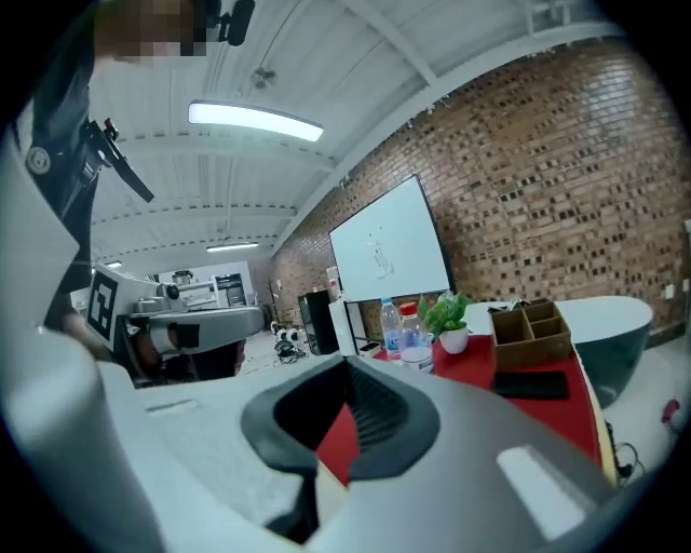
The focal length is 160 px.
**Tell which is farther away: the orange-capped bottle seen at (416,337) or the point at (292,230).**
the point at (292,230)

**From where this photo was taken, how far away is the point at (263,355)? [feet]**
~10.0 ft

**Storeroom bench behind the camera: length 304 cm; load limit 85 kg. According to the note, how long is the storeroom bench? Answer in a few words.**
304 cm

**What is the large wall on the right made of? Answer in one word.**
Brick

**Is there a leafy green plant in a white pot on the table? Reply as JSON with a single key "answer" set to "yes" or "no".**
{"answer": "yes"}

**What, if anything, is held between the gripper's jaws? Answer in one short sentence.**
The gripper does not appear to be holding anything.

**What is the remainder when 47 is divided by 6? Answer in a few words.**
The remainder is 5

